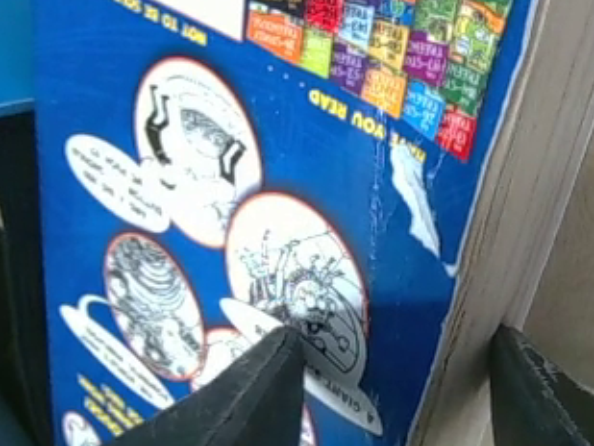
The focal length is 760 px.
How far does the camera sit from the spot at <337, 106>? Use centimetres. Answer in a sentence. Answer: From the viewpoint of this photo, the spot at <337, 106> is 12.0 cm away.
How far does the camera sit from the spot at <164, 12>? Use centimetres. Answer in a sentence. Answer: From the viewpoint of this photo, the spot at <164, 12> is 14.5 cm away.
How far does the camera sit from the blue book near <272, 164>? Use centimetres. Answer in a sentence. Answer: From the viewpoint of this photo, the blue book near <272, 164> is 13.6 cm away.
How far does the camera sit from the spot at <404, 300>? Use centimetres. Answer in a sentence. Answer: From the viewpoint of this photo, the spot at <404, 300> is 12.2 cm away.
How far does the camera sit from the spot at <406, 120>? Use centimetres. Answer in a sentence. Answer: From the viewpoint of this photo, the spot at <406, 120> is 11.1 cm away.
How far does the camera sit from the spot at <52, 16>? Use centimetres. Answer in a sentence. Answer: From the viewpoint of this photo, the spot at <52, 16> is 17.3 cm away.
